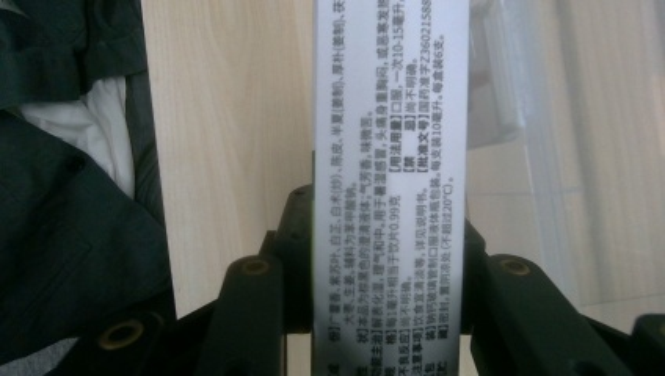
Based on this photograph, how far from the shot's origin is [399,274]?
0.225ft

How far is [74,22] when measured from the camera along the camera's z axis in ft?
1.01

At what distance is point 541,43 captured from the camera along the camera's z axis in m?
0.25

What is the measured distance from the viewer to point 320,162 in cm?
6.8

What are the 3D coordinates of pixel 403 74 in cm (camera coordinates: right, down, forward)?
(1.4, -2.2, 6.6)

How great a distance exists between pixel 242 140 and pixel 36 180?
202mm

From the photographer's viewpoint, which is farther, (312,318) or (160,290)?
(160,290)

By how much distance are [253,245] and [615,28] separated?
0.31 meters

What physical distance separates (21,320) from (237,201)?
0.27m

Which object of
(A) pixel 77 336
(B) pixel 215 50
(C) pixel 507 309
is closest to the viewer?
(C) pixel 507 309

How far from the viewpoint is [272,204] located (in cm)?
24.7

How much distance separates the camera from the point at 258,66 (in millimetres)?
247

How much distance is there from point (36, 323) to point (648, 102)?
56.1 cm

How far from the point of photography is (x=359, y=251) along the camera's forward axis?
0.223ft

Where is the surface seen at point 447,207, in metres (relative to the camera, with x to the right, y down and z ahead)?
(0.023, 0.004, 0.069)

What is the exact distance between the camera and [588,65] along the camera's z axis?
24.8cm

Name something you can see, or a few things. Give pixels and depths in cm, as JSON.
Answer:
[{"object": "box", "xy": [391, 157], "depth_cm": 6.7}]
